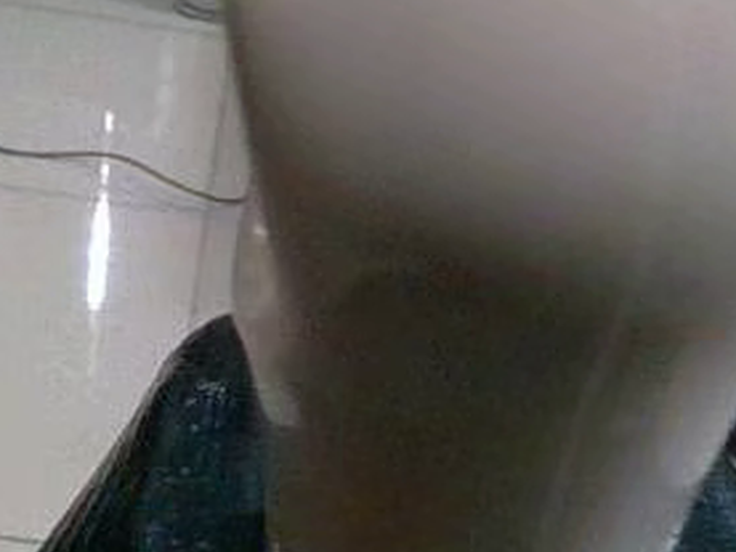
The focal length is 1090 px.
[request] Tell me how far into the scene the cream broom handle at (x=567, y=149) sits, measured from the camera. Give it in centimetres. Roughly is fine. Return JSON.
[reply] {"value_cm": 6}
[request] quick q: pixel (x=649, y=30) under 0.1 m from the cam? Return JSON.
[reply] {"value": true}
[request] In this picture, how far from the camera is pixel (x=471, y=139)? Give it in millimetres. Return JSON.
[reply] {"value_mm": 58}
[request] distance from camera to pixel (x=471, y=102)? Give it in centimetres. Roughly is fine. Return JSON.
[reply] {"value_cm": 6}
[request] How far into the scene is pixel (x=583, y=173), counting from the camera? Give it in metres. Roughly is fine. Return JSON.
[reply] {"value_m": 0.06}
